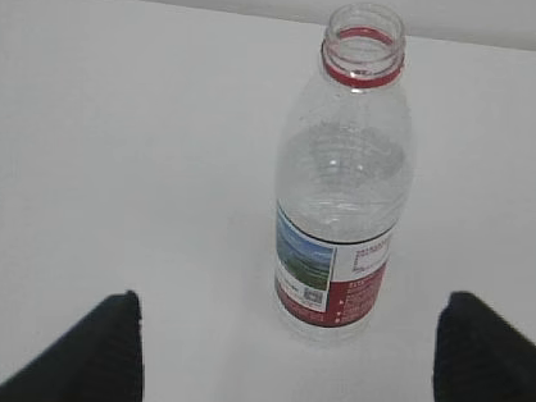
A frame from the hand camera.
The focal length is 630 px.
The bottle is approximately 0.062 m in width.
